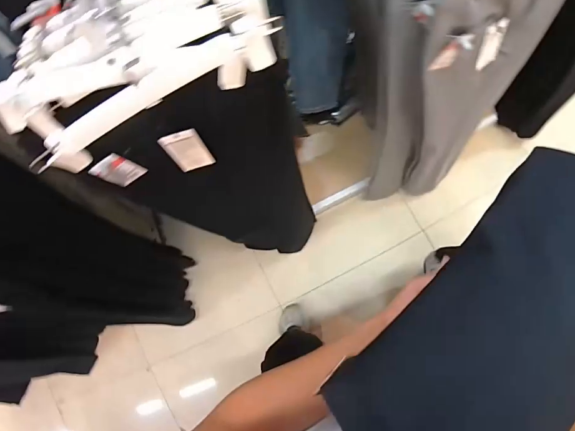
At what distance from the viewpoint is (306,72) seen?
1.121 metres

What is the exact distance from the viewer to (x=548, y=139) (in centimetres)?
140.7

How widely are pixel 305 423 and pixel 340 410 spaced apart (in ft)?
0.543

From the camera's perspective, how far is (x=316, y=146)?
146.5 cm

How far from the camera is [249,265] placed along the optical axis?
4.707 feet

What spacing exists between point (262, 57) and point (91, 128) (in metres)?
0.194

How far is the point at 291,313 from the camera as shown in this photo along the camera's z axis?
1348mm

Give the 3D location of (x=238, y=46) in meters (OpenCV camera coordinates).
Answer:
(-0.051, -0.165, 0.350)

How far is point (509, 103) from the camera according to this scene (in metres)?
1.228

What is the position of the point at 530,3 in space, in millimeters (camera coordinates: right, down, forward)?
(394, -349, 466)

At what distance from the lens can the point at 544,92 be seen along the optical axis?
108.5 centimetres

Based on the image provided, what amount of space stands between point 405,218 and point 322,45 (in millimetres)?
739

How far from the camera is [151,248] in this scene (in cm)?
137.3

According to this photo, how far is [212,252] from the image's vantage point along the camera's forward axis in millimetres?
1458

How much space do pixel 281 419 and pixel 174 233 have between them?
1.255 m

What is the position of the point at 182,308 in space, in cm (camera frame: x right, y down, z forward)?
(-40.1, 35.3, 138.6)

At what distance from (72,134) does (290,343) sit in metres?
0.619
